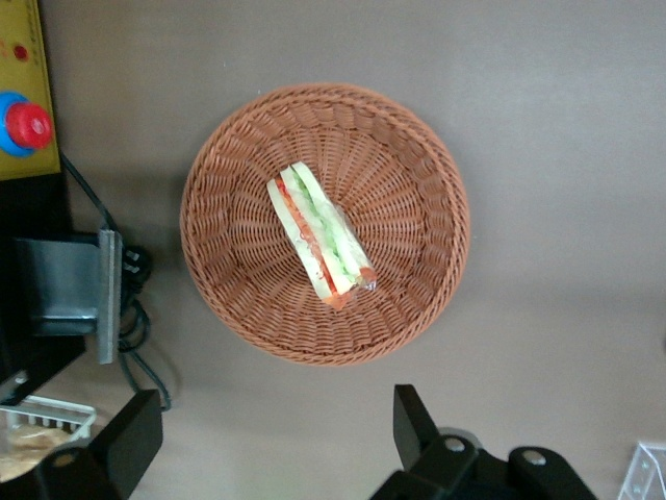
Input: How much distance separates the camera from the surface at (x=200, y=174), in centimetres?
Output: About 39.8 centimetres.
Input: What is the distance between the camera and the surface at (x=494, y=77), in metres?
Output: Close to 0.405 metres.
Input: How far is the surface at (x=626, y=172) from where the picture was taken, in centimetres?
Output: The camera is 42.4 centimetres from the surface at (x=626, y=172).
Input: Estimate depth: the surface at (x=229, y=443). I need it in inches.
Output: 22.2 inches, roughly.
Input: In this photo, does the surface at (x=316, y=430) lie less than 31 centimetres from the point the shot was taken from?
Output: no
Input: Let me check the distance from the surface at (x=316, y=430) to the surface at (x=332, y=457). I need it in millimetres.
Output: Best guess: 50 millimetres.
